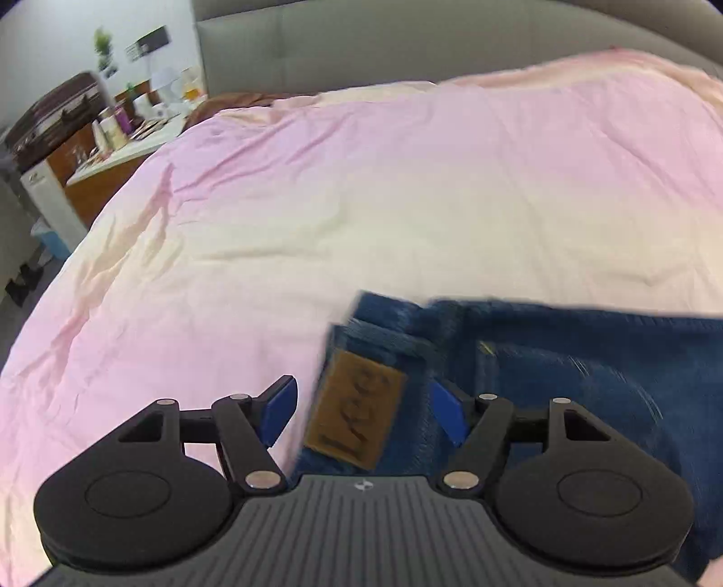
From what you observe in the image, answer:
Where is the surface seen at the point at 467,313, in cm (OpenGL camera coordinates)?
(7.8, -0.9, -24.1)

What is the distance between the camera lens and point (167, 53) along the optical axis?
32.87 inches

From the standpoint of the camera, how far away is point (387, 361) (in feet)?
0.761

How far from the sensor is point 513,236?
1.044 ft

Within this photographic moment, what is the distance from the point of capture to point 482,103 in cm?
47.8

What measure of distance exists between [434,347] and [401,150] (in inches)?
12.26

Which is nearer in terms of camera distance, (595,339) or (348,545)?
(348,545)

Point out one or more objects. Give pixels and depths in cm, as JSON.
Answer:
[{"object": "cluttered bedside table", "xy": [113, 149], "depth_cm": 87.7}, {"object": "grey headboard", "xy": [361, 40], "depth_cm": 63.0}]

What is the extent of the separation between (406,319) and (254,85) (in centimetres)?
87.0

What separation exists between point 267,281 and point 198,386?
0.407ft

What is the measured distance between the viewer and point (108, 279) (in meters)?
0.376

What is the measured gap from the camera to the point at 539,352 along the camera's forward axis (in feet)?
0.783

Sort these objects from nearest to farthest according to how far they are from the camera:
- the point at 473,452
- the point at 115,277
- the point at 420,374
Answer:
the point at 473,452 < the point at 420,374 < the point at 115,277

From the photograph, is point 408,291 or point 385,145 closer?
point 408,291

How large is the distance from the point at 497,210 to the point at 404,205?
0.347 ft

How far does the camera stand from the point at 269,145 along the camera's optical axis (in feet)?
1.631

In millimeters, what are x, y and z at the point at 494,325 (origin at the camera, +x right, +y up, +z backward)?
(101, -18, -243)

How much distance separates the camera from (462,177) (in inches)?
14.95
